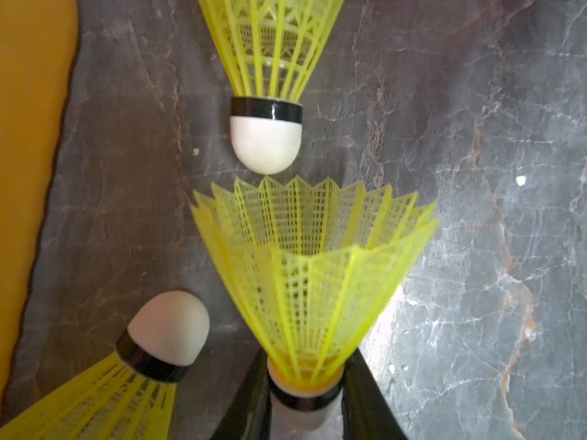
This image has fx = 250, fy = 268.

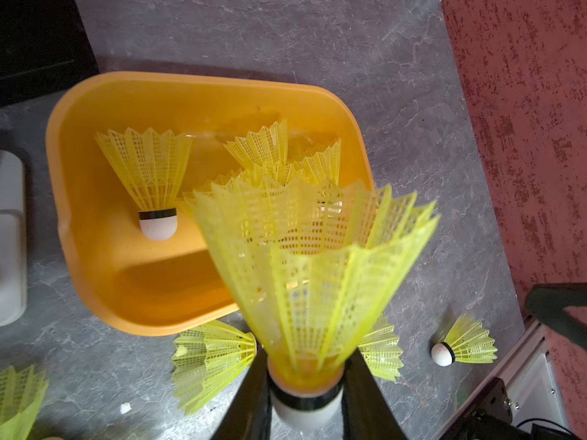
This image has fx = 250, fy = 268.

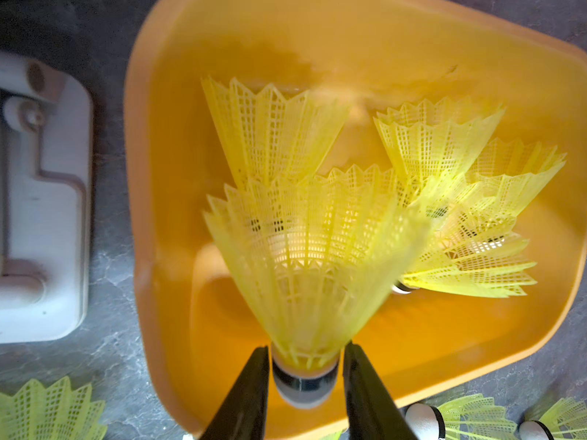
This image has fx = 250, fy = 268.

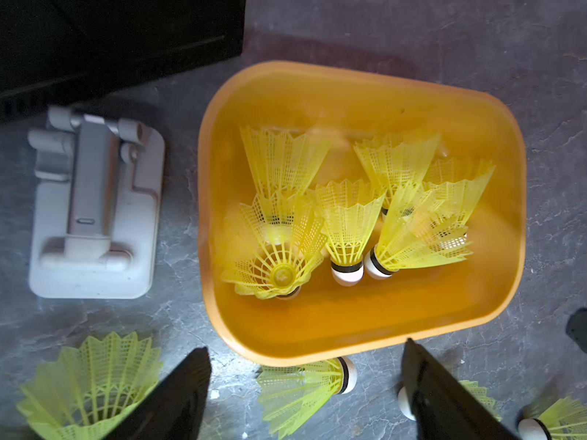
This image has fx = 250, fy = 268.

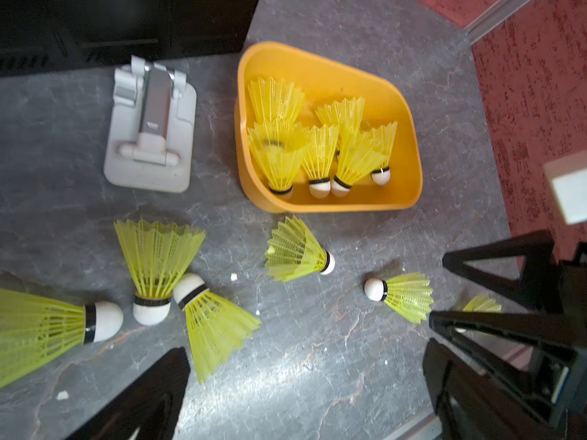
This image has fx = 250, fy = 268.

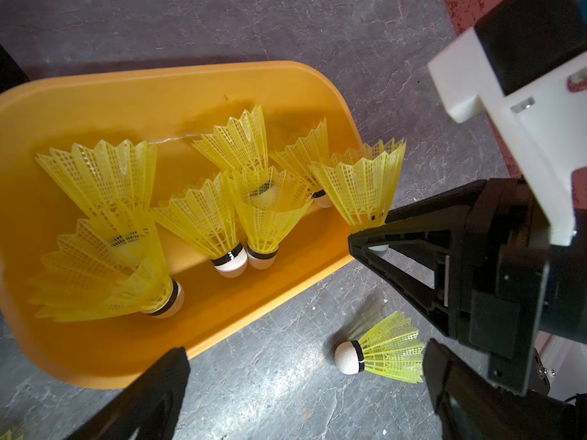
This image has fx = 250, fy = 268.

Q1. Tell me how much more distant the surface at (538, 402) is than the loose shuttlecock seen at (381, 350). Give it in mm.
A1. ~62 mm

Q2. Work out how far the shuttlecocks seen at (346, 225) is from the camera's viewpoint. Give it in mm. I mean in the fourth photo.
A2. ~166 mm

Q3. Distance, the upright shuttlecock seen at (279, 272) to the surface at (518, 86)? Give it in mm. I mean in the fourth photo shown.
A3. ~339 mm

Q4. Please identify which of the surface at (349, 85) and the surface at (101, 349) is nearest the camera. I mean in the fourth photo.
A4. the surface at (349, 85)

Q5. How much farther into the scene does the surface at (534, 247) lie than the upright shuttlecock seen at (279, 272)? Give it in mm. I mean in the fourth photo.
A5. ~115 mm

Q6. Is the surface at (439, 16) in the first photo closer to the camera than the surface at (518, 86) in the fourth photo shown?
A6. yes

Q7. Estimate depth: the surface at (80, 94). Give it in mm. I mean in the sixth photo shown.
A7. ~151 mm

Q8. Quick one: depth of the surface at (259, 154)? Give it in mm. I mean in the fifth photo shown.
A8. ~226 mm

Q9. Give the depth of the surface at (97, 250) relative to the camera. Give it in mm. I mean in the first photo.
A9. ~110 mm

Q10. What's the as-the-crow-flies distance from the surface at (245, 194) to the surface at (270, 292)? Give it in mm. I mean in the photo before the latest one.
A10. ~106 mm

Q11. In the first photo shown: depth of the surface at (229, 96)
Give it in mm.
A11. ~108 mm

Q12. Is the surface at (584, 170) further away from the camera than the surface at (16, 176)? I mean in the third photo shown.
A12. yes

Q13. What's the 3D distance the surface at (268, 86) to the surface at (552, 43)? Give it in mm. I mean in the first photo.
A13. ~134 mm

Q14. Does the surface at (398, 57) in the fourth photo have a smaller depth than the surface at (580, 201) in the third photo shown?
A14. no

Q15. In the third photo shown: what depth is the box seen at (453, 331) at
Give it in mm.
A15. ~158 mm

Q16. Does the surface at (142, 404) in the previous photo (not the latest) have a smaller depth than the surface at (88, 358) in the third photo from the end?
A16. yes

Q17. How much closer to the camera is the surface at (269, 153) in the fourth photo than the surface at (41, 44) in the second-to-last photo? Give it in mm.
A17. 44 mm

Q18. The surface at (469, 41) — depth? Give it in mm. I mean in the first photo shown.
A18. ~108 mm

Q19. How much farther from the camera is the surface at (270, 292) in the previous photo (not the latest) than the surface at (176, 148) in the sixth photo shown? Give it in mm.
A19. 55 mm

